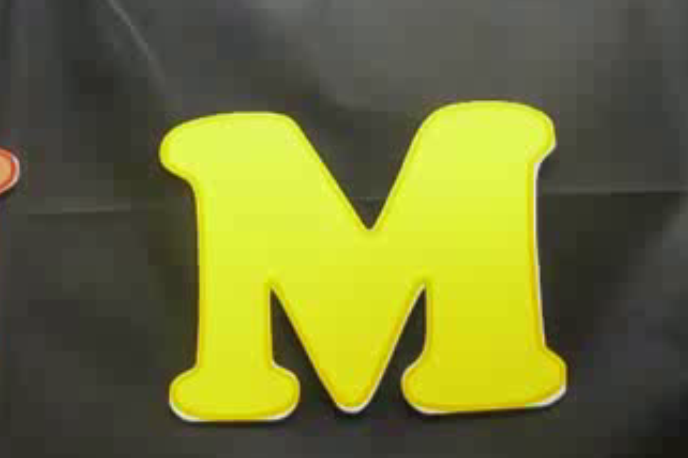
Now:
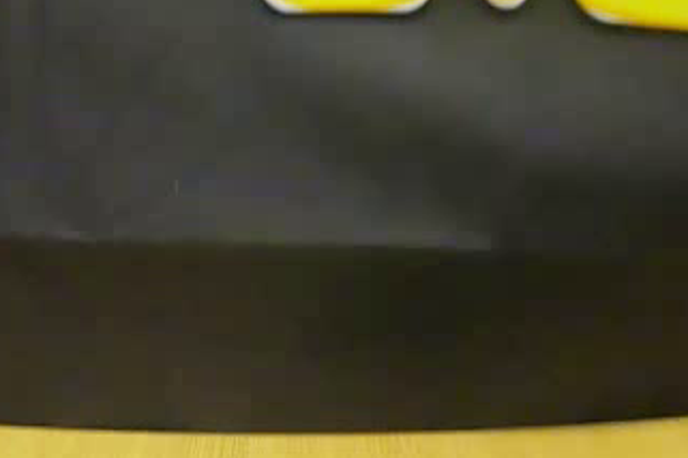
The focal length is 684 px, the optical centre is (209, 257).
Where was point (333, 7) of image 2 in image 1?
[223, 418]
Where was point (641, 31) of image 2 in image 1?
[458, 415]
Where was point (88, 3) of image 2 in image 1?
[44, 408]
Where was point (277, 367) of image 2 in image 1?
out of view
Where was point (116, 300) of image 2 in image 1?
out of view
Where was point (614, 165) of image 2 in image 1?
out of view
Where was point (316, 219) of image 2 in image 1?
out of view
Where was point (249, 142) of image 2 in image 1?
out of view
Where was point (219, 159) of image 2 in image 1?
out of view
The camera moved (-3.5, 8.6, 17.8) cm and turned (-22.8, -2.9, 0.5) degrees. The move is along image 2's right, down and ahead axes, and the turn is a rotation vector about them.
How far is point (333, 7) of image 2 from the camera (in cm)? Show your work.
In image 1: (223, 418)
Lens distortion: too large to triangulate
Estimated depth ~ 35.2 cm
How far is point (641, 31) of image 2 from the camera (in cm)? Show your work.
In image 1: (458, 415)
Lens distortion: too large to triangulate
Estimated depth ~ 34.9 cm
